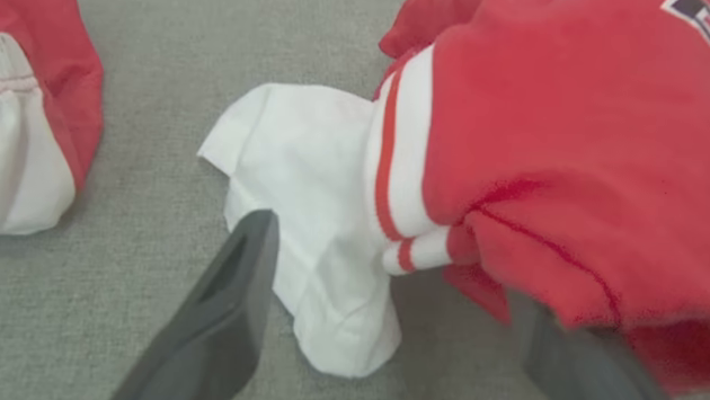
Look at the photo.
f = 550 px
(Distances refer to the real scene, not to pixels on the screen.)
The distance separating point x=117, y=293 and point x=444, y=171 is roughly 11.7 centimeters.
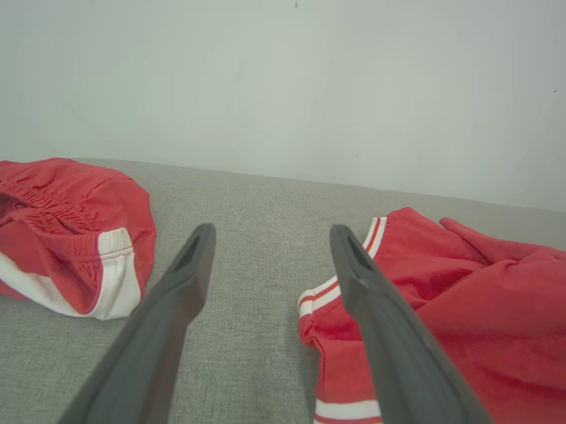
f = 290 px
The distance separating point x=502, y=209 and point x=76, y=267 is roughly 60.4 centimeters.
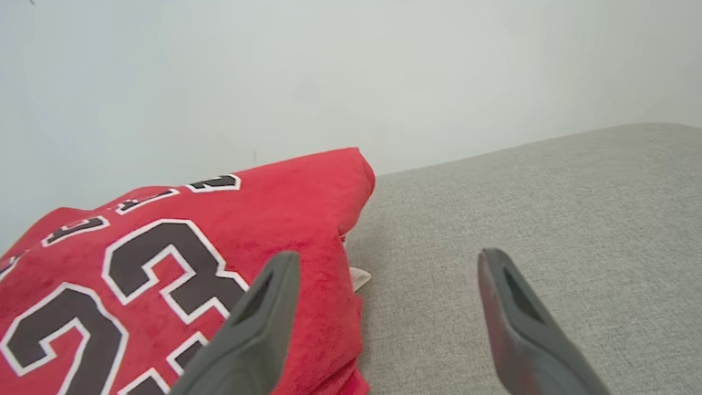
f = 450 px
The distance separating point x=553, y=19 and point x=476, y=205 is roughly 36.4 centimeters.
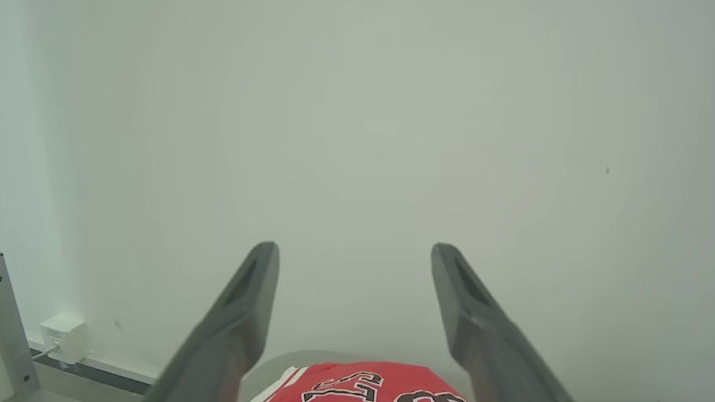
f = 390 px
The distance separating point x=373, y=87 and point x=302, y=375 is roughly 42.3 centimeters.
